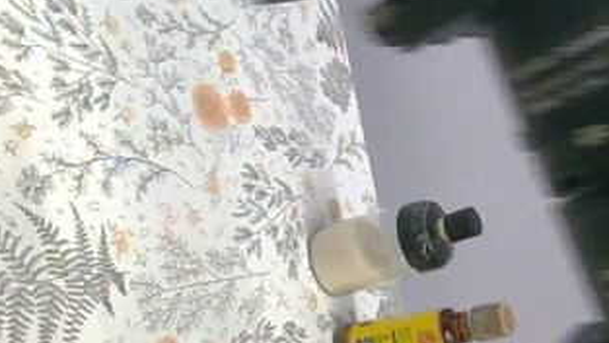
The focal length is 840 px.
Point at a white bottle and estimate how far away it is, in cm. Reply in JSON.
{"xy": [378, 248], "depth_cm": 69.4}
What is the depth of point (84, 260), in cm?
53.1
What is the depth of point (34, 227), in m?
0.505
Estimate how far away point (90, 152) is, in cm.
55.6
